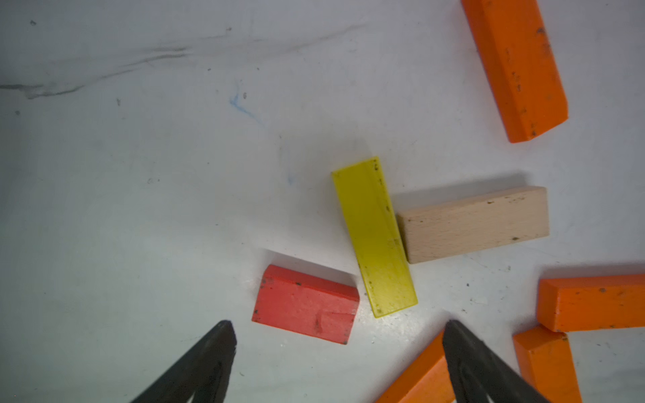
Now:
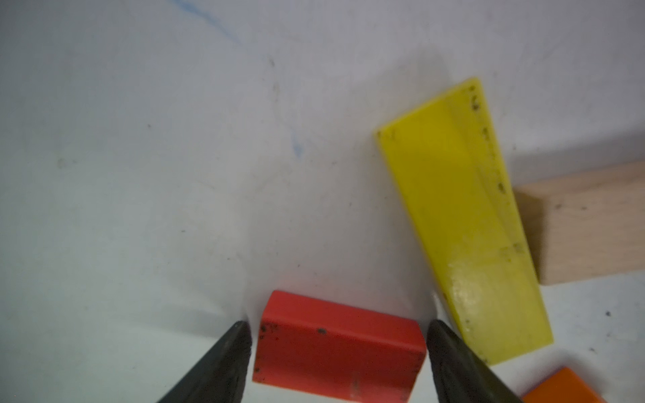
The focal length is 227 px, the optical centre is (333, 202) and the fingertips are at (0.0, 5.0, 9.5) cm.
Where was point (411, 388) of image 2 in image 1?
[350, 327]
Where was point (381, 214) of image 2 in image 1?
[334, 219]
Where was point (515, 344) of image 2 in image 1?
[396, 301]
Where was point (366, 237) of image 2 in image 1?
[326, 232]
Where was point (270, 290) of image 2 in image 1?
[267, 264]
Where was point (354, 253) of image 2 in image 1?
[319, 242]
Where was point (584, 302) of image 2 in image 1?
[453, 277]
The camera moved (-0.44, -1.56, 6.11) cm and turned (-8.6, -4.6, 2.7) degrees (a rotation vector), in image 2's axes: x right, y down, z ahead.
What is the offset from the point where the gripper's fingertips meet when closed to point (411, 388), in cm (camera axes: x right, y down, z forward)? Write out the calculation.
Match in image 1: (350, 327)
Lens distortion: small
Without the rotation = (350, 327) rotated by (8.6, 4.6, -2.7) degrees = (372, 285)
Parallax in y = 285 - 388 = -103 px
Pixels from centre = 285 - 202 = 83 px
Depth = (focal length · move down - pixels from centre · move ahead) / parallax = (227 · (-1.56) - 83 · 6.11) / (-103) = (-354.12 - 507.13) / (-103) = -861.25 / (-103) = 8.4 cm
Right of the camera ≈ 2.8 cm
Down from the camera ≈ 6.4 cm
From the fingertips = (right, down, depth) - fingertips = (2.8, 6.4, 8.4) - (0.0, 5.0, 9.5) = (2.8, 1.4, -1.1) cm
Between the fingers? maybe
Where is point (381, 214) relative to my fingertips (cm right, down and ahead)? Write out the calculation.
Match in image 1: (334, 219)
Lens distortion: small
Without the rotation = (334, 219) rotated by (8.6, 4.6, -2.7) degrees = (352, 184)
Parallax in y = 184 - 214 = -30 px
Pixels from centre = 184 - 202 = -18 px
Depth = (focal length · move down - pixels from centre · move ahead) / parallax = (227 · (-1.56) - (-18) · 6.11) / (-30) = (-354.12 - (-109.98)) / (-30) = -244.14 / (-30) = 8.1 cm
Right of the camera = (x - centre x) · depth / focal length = (381 - 333) · 8.1 / 227 = 1.7 cm
Down from the camera = (y - centre y) · depth / focal length = (214 - 202) · 8.1 / 227 = 0.4 cm
From the fingertips = (right, down, depth) - fingertips = (1.7, 0.4, 8.1) - (0.0, 5.0, 9.5) = (1.7, -4.6, -1.4) cm
Between the fingers? no
